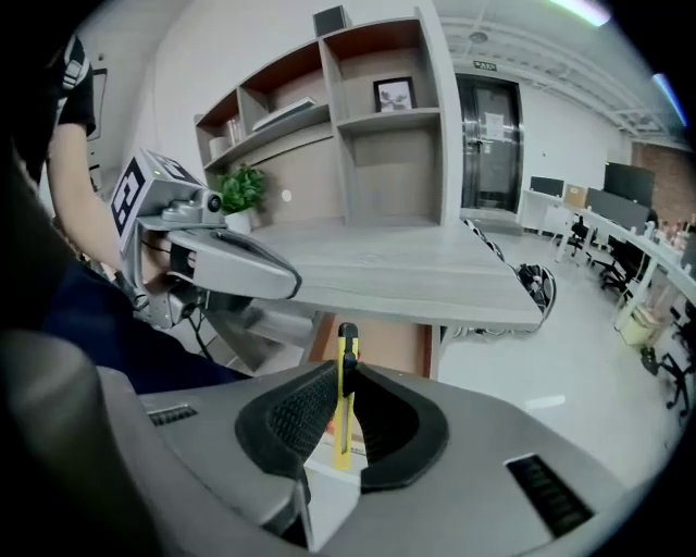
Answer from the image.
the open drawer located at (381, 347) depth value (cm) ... 27
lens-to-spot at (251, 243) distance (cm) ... 15
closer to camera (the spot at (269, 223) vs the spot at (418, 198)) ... spot at (418, 198)
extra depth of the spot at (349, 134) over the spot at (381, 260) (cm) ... 14
